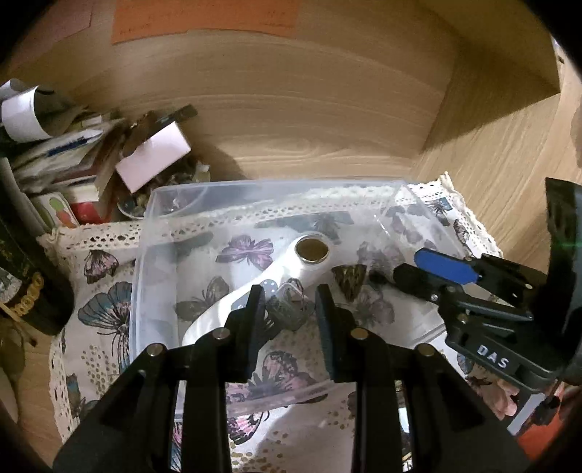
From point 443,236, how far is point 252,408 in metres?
0.22

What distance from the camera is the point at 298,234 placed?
0.25 metres

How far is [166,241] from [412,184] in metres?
0.38

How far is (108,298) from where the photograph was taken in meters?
0.14

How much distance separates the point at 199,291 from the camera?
0.591 feet

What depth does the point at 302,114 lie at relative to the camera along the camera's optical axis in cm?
26.9

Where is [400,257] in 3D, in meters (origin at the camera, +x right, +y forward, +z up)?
(0.135, 0.252, -0.028)

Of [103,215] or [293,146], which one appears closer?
[103,215]

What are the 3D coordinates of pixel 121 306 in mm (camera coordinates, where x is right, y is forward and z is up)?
(-145, 143, -61)

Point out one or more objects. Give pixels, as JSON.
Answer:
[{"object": "key", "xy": [287, 309]}]

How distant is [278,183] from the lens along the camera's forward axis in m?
0.18

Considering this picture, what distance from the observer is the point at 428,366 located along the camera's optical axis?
0.184 feet

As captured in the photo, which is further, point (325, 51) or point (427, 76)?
point (427, 76)

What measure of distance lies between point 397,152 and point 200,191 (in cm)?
37.1

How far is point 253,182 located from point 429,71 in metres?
0.37

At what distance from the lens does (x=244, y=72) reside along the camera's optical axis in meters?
0.20

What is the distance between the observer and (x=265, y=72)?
0.684 feet

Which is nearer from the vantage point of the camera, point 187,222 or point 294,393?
point 294,393
